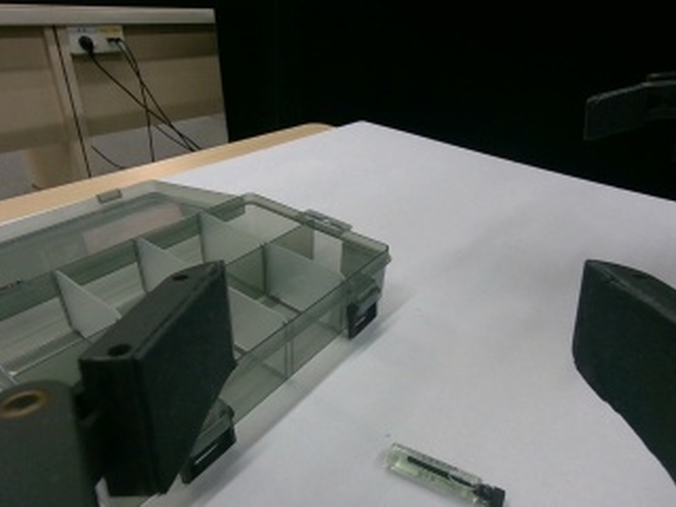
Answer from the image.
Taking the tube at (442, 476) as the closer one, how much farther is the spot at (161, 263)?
84 millimetres.
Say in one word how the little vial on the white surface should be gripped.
Gently
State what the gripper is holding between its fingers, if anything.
Nothing, it's empty
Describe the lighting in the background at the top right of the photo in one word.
Dark
